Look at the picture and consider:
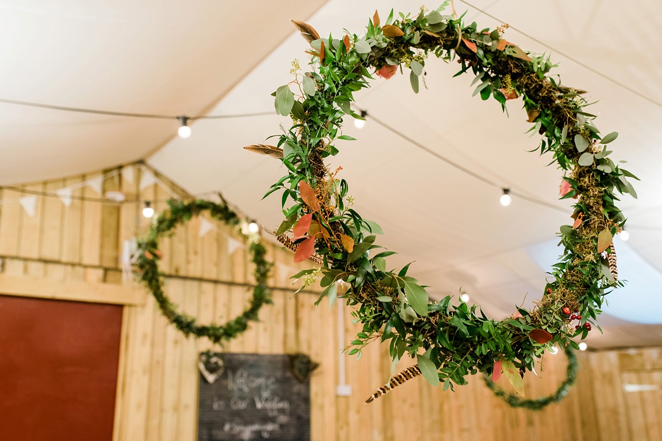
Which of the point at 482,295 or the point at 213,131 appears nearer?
the point at 213,131

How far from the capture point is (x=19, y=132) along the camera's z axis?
3.73 meters

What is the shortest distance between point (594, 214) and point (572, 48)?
2.06 m

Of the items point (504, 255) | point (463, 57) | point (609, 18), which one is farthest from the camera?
point (504, 255)

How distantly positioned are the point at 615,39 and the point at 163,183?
13.8 ft

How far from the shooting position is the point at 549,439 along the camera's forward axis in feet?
25.3

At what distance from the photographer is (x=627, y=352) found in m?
7.46

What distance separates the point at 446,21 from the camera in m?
1.23

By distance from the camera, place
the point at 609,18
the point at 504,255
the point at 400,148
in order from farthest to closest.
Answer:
the point at 504,255, the point at 400,148, the point at 609,18

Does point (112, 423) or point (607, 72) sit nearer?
point (607, 72)

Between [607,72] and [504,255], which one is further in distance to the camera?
[504,255]

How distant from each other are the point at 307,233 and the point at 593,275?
61 cm

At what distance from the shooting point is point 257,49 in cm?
366

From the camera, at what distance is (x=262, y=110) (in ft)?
13.8

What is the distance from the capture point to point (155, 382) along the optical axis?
204 inches

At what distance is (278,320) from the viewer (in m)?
6.05

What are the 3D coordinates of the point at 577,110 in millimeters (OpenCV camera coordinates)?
(562, -250, 1344)

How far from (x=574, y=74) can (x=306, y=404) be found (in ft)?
13.4

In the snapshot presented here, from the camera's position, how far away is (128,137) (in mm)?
4711

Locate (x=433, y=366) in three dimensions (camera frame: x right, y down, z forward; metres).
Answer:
(0.17, 0.24, 0.98)

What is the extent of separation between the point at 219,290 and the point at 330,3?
3353mm

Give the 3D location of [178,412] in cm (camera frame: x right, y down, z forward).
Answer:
(-135, 171, 524)

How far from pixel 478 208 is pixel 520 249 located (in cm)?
83
